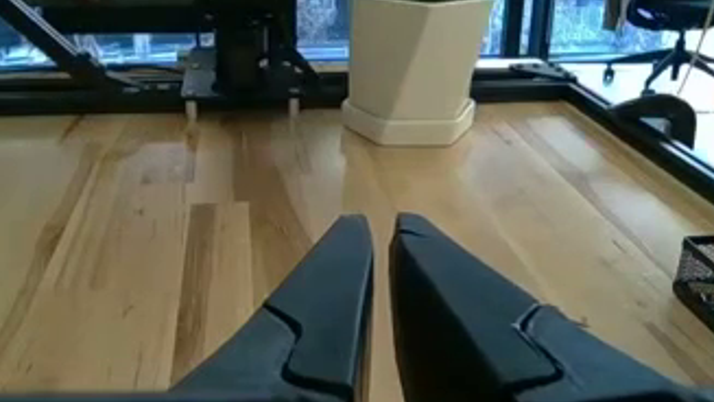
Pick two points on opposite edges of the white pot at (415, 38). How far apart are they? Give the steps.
Physical span ≈ 13.3 cm
Edge pixels: (411, 144), (422, 2)
Span in pixels = √((422 - 411)² + (144 - 2)²) = 142 px
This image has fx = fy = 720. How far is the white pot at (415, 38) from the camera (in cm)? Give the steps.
Distance from the camera = focal length · physical span / span in pixels = 720 · 13.3 / 142 = 67.4 cm
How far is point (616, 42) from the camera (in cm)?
385.0
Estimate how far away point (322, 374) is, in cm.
6.1
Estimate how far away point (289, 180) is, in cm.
59.3
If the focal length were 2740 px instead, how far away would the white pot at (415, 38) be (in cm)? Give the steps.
Distance from the camera = focal length · physical span / span in pixels = 2740 · 13.3 / 142 = 256.6 cm
